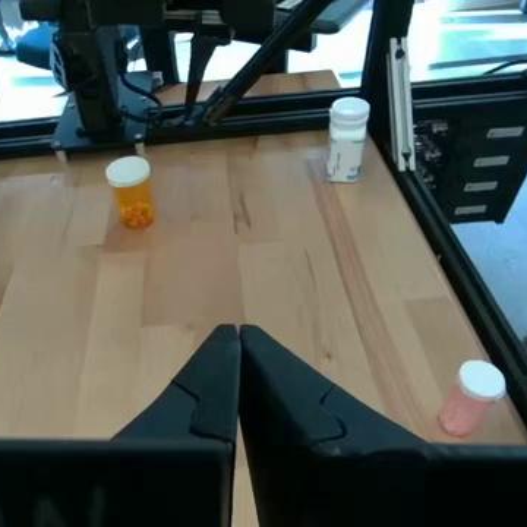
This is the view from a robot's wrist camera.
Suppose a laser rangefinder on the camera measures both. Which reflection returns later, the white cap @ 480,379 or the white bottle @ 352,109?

The white bottle.

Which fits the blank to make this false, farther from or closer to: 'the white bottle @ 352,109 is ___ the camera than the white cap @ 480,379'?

Closer to.

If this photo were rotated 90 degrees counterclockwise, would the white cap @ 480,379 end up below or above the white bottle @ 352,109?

Above.

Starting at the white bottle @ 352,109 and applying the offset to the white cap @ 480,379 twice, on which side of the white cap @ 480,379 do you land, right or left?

Right.

